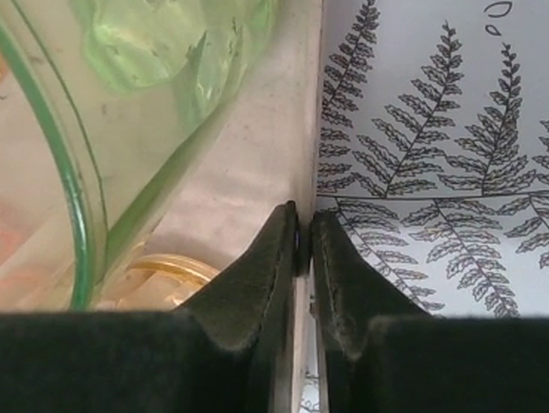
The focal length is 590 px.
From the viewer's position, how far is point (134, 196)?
8.5 cm

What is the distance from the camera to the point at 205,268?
17.0 centimetres

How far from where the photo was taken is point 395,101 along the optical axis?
12.7 centimetres

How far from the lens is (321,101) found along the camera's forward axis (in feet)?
0.436

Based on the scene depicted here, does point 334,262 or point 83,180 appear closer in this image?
point 83,180

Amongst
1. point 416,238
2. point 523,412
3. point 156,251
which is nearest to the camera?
point 523,412

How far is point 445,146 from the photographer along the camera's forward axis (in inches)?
5.05

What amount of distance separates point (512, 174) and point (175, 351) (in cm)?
10.4

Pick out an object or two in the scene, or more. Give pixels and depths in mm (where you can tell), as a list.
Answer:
- tray [273, 89]: 134 mm
- green glass [58, 15]

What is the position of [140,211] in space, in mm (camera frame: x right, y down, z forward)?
(-20, 1, 88)

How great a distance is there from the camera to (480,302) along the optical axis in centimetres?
14.8

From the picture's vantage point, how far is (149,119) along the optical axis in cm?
8.4

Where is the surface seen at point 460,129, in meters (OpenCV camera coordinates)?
(0.041, -0.017, 0.125)

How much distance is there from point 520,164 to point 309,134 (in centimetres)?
4.8

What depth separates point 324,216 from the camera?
13.8 centimetres

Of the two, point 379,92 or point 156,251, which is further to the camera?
point 156,251

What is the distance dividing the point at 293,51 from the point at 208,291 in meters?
0.060
